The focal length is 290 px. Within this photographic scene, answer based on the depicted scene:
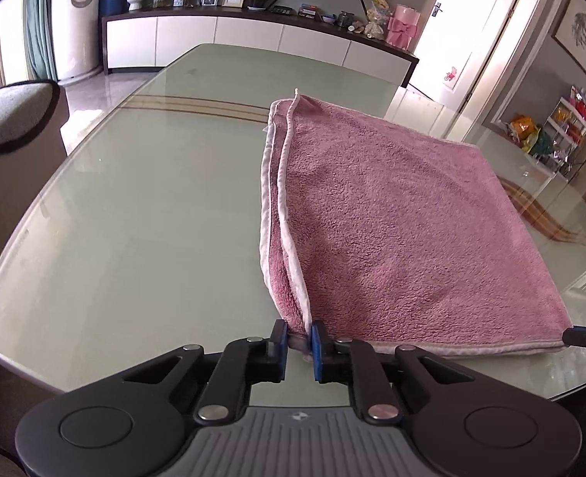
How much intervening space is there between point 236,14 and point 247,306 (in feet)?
5.54

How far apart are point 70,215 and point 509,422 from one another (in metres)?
0.30

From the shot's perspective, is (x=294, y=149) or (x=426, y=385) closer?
(x=426, y=385)

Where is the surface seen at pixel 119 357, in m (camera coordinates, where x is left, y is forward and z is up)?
(0.109, 0.149, -0.072)

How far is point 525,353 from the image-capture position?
19.6cm

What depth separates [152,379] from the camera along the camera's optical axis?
0.07 meters

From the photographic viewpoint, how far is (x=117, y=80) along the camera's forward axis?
4.597 ft

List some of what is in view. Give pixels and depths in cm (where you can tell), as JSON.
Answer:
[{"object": "grey padded seat", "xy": [14, 108]}, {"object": "white sideboard", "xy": [258, 34], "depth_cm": 132.9}, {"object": "pink towel", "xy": [393, 232], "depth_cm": 24.9}, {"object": "snack shelf", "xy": [574, 112]}, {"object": "glass table", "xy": [142, 224]}]

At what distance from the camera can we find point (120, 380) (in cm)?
6.3

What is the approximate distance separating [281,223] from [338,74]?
489 mm

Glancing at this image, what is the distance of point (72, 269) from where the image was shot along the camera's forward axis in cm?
17.7

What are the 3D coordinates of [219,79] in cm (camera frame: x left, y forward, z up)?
(12.0, 42.3, 26.4)

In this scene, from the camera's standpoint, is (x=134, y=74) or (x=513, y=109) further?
(x=513, y=109)

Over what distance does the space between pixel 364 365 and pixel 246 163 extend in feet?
0.81

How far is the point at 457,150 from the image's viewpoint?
1.309 feet

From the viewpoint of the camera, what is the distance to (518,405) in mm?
48

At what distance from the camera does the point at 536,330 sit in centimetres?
20.9
